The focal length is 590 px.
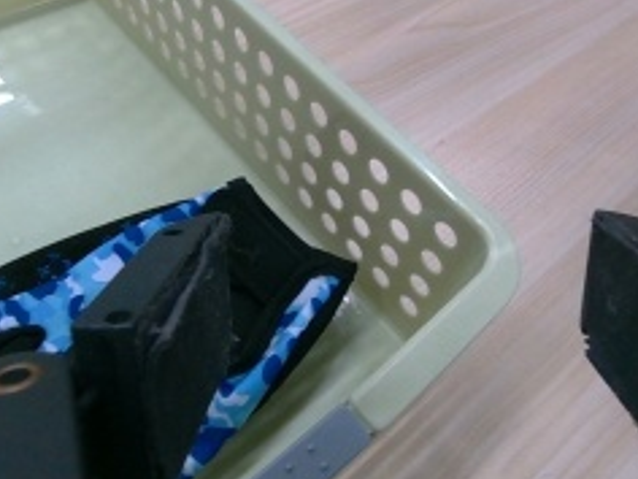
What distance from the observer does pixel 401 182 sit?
0.181m

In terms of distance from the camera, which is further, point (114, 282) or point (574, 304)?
point (574, 304)

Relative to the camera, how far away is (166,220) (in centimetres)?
21.9

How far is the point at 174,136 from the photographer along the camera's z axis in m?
0.274

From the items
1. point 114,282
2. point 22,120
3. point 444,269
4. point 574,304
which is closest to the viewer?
point 114,282

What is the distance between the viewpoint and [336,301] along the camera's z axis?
203 mm

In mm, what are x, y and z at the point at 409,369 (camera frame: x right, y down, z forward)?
(21, 30, 138)

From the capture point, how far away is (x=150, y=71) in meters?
0.295

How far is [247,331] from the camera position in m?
0.202

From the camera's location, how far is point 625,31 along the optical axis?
35.2cm

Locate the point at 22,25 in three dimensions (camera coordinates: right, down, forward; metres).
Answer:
(-0.150, -0.109, 0.304)

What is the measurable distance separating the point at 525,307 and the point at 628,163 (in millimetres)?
111

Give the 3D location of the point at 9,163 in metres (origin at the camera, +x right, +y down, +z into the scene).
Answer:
(-0.132, -0.033, 0.260)

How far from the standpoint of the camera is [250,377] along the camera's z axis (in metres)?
0.187

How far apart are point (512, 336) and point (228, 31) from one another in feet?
0.536

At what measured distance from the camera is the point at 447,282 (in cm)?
18.6

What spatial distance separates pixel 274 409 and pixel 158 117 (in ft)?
0.485

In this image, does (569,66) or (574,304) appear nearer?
(574,304)

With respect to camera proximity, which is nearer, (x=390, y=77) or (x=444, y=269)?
(x=444, y=269)

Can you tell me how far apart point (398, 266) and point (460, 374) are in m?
0.055

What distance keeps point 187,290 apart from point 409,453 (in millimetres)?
152

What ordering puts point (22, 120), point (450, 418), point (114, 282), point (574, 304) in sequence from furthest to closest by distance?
point (22, 120), point (574, 304), point (450, 418), point (114, 282)

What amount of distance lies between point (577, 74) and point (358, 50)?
0.422 ft
